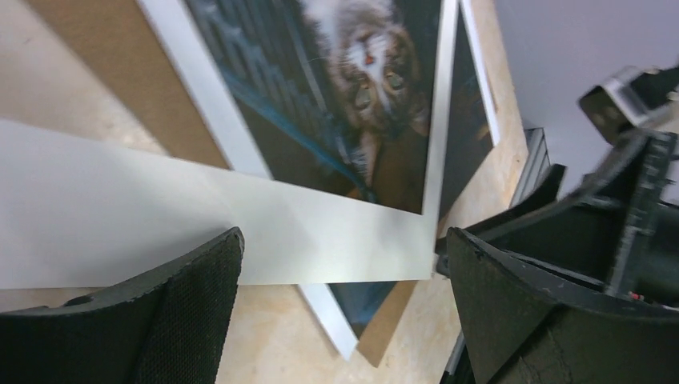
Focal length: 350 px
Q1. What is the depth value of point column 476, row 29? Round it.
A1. That's 34 cm.

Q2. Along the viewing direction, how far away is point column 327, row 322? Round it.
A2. Point column 327, row 322 sits about 20 cm away.

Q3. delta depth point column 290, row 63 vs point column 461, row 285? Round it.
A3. Depth difference is 5 cm.

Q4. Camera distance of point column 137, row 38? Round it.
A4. Close to 13 cm.

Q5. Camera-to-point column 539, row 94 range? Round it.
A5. I'd estimate 49 cm.

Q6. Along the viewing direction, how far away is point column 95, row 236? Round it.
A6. 12 cm from the camera.

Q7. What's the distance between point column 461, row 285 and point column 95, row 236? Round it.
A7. Somewhere around 13 cm.

